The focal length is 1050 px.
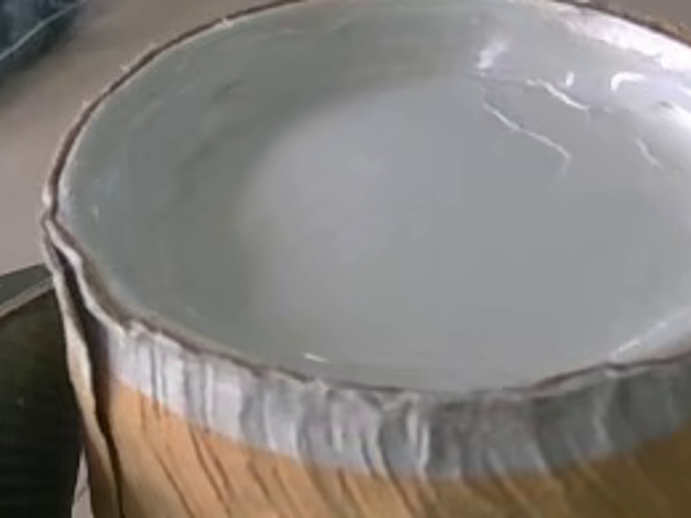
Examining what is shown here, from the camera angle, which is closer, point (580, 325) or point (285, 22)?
point (580, 325)

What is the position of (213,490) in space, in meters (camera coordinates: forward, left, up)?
(0.066, 0.008, -0.015)

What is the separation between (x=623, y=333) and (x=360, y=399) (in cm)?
1.7

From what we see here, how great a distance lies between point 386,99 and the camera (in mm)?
94

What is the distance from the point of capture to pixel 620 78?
0.095m

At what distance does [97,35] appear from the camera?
17.93 inches

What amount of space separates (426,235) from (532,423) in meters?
0.021

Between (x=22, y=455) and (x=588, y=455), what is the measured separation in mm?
41

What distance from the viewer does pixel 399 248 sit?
7.7 centimetres

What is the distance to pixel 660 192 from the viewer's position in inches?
3.07

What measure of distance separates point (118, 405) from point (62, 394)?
1.5 centimetres

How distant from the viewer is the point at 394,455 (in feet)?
0.202

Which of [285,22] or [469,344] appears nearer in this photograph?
[469,344]

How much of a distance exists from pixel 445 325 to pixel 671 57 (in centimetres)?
3.8

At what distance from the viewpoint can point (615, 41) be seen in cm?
9.3

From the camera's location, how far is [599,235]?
0.075m

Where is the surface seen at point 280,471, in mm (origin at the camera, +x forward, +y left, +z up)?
(64, 4, -13)

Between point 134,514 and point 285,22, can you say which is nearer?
point 134,514

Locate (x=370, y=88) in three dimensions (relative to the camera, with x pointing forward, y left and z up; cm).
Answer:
(9.5, -0.2, 1.5)

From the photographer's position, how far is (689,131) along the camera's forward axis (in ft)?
0.272
